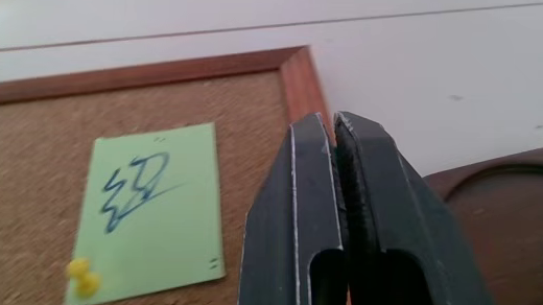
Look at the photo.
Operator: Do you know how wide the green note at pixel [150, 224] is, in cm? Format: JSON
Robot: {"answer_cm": 5}
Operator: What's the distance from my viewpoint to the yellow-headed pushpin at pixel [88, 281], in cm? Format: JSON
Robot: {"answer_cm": 14}
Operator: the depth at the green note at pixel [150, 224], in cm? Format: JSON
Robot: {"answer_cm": 16}
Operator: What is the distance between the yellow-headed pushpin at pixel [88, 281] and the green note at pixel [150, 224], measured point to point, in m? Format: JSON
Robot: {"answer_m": 0.03}
